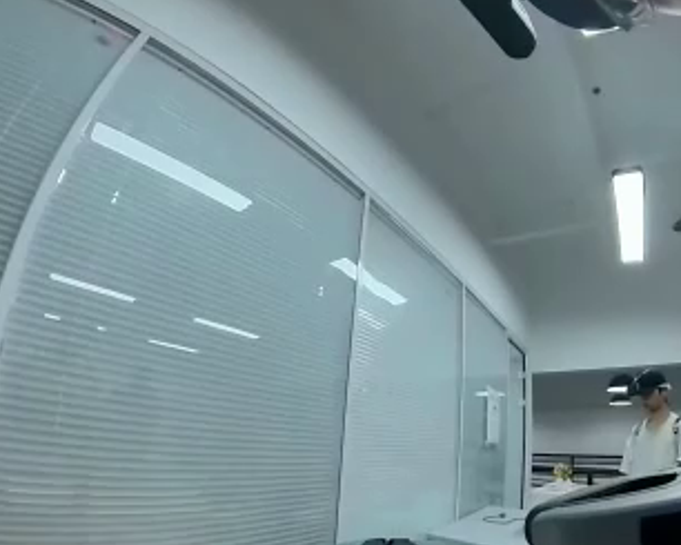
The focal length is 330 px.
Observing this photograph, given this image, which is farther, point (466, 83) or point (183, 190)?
point (466, 83)

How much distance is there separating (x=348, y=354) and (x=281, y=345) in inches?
13.04

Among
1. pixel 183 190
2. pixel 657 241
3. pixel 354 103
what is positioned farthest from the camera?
pixel 657 241

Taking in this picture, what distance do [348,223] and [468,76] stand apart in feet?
4.50

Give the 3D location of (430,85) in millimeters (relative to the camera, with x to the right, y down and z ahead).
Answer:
(545, -1248, 2164)

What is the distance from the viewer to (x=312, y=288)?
131.7cm

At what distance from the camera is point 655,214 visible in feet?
7.89

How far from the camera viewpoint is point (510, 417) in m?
2.63

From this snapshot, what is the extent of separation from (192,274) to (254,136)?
0.61 m

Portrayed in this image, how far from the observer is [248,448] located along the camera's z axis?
929 mm

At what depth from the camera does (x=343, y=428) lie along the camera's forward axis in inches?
48.18

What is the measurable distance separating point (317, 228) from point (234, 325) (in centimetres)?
56.5

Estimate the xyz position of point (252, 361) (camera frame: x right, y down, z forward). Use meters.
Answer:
(-0.286, 0.273, 1.043)

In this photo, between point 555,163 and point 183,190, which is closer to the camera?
point 183,190

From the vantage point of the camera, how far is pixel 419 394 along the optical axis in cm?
166.3

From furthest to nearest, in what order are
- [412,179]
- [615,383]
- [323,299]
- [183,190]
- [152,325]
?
[615,383], [412,179], [323,299], [183,190], [152,325]

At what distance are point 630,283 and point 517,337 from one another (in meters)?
1.68

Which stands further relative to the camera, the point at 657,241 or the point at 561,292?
the point at 561,292

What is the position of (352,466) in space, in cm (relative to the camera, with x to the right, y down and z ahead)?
(3.6, 76.9, 119.2)

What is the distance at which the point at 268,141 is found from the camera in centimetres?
134.7

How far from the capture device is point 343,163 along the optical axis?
5.289ft

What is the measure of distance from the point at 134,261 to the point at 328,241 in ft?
2.51

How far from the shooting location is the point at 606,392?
3.55m
